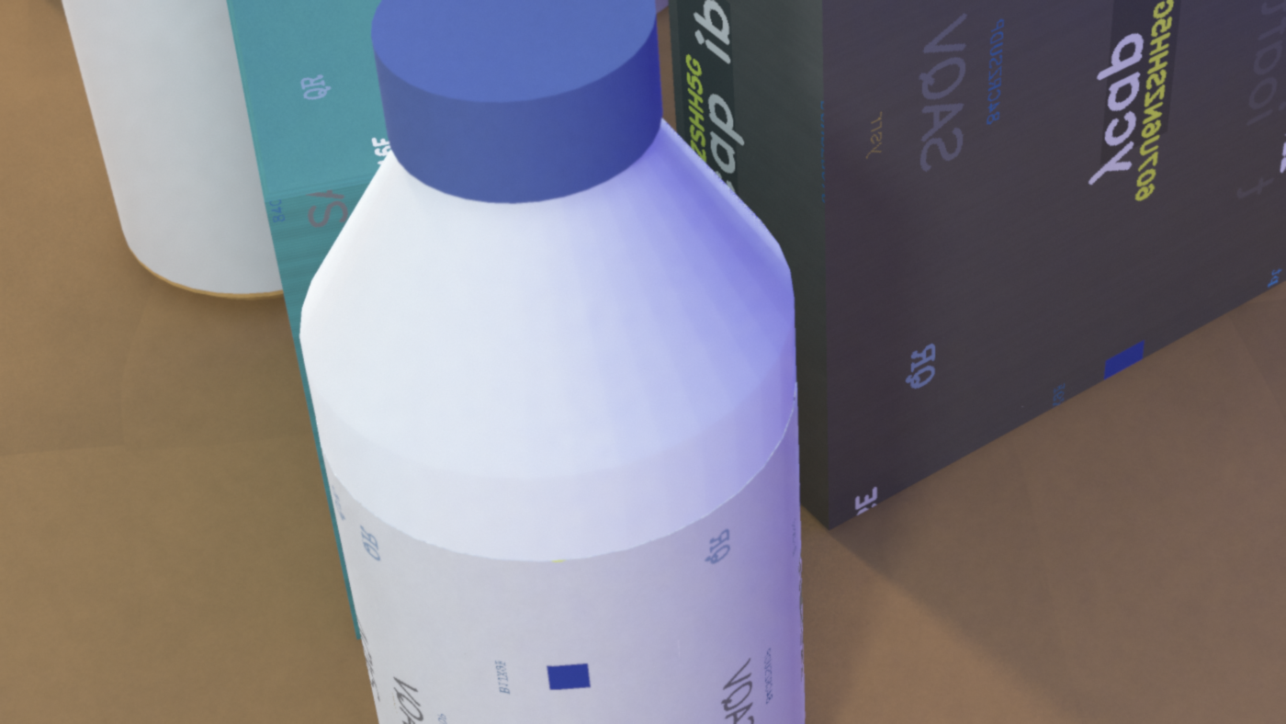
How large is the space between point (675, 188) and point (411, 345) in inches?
1.31

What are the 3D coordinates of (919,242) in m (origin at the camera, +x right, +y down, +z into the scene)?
(0.040, -0.017, 0.346)

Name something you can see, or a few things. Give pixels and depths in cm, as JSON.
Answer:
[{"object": "bottle", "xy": [557, 389], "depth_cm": 25.6}]

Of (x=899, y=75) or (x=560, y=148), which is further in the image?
(x=899, y=75)

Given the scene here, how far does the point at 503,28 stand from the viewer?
0.251 meters

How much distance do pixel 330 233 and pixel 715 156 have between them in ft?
0.218

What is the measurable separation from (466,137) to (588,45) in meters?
0.016

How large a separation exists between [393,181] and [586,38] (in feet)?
0.093

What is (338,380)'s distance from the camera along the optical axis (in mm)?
267

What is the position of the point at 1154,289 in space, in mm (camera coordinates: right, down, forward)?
(82, -12, 388)

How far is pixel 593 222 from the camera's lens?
25.4cm

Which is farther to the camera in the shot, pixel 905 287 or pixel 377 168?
pixel 905 287

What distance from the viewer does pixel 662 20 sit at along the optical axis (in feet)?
1.575

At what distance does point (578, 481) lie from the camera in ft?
0.849

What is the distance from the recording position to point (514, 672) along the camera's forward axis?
0.919ft

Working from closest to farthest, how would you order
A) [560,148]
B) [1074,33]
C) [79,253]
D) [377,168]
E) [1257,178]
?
[560,148], [377,168], [1074,33], [1257,178], [79,253]

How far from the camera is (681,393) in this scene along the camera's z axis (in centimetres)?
26.0

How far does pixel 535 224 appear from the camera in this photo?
0.253m
